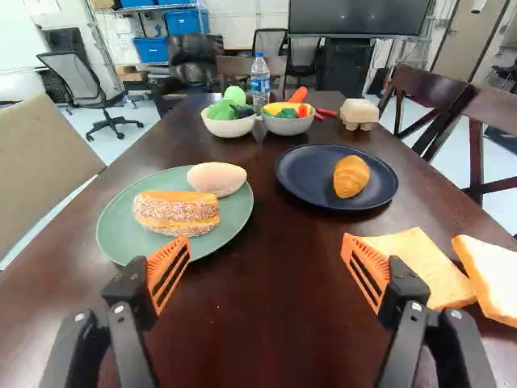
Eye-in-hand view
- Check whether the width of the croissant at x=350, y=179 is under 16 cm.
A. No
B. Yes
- B
